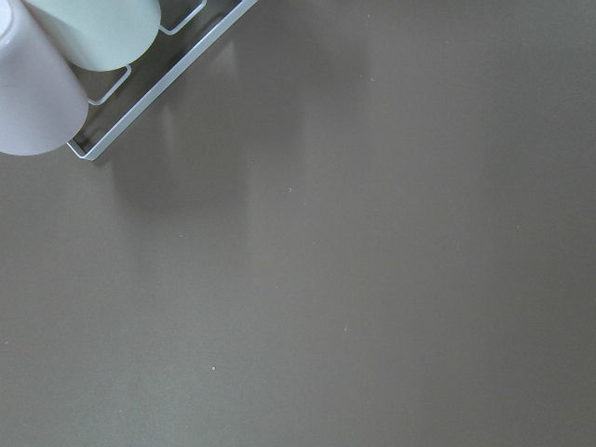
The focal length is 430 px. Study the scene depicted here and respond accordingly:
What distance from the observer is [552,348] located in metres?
0.332

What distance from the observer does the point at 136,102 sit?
370 mm

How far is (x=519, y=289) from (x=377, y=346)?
11.8 centimetres

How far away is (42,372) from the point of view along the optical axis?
1.261 feet

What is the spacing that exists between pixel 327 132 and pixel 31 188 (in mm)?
268

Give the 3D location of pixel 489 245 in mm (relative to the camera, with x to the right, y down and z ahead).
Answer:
(149, 15, 338)

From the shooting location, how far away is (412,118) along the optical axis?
345mm

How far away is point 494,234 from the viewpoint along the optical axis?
337 millimetres

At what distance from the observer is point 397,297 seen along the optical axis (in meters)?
0.347

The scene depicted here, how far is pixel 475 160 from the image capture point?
0.339 metres

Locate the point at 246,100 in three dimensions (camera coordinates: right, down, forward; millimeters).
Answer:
(-44, -105, 362)

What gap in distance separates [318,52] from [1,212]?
31.5 cm

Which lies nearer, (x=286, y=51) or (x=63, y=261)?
(x=286, y=51)

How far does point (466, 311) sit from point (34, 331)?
370 mm

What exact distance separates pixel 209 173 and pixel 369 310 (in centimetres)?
17.4

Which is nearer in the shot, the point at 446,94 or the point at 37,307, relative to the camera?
the point at 446,94

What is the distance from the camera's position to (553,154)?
1.089 feet

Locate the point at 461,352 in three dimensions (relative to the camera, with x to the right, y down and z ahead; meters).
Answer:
(0.128, 0.099, 0.340)

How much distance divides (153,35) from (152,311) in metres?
0.219

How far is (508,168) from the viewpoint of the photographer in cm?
33.6
